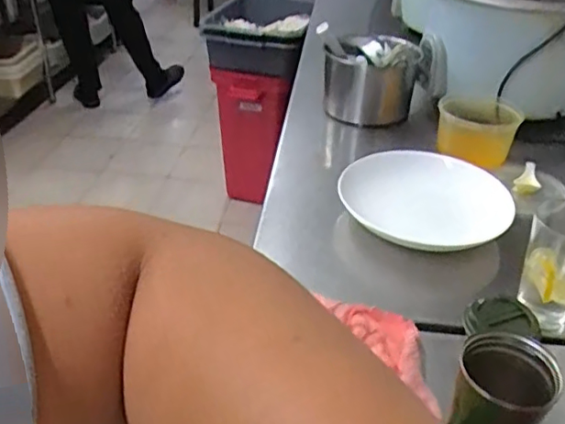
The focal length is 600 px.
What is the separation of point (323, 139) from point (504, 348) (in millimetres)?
750

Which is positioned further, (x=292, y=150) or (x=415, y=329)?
(x=292, y=150)

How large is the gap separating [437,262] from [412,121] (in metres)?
0.486

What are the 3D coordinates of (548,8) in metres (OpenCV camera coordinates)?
(0.470, -0.359, 1.055)

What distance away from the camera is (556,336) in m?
0.741

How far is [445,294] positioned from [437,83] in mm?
567

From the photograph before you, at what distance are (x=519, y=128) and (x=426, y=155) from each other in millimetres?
206

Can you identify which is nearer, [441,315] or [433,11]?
[441,315]

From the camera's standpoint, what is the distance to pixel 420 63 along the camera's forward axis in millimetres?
1194

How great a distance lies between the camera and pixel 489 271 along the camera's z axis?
0.840m

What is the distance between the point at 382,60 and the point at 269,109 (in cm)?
124.7

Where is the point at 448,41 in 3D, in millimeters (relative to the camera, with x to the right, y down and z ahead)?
(331, -340, 1193)

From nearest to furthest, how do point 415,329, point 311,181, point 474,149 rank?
point 415,329 < point 474,149 < point 311,181

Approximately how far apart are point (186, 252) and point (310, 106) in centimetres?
108.2

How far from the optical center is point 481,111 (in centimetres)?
108.8

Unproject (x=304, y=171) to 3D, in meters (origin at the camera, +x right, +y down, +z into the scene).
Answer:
(0.045, -0.082, 1.203)

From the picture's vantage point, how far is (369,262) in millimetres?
848

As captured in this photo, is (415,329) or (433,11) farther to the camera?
(433,11)

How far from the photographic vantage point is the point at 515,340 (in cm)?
54.5

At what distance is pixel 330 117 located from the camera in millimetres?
1240

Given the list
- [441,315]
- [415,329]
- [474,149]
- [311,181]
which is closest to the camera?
[415,329]

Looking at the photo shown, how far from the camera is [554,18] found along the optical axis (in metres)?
1.049

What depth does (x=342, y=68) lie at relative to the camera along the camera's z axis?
1.175 metres
